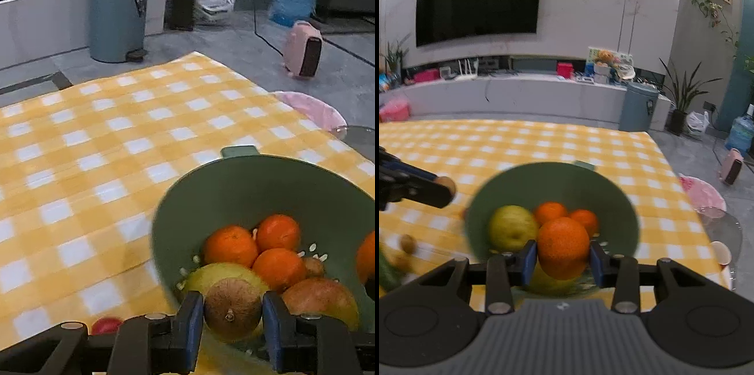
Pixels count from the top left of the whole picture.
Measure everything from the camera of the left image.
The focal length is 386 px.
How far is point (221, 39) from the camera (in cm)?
192.3
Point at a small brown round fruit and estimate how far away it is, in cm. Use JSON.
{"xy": [232, 307], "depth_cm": 14.1}
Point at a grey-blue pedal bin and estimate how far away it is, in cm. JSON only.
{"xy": [118, 14], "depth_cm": 138.5}
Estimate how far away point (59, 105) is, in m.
0.490
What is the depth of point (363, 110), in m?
1.574
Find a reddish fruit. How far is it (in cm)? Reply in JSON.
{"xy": [320, 296], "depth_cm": 27.0}
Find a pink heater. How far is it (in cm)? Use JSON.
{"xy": [303, 50], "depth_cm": 154.5}
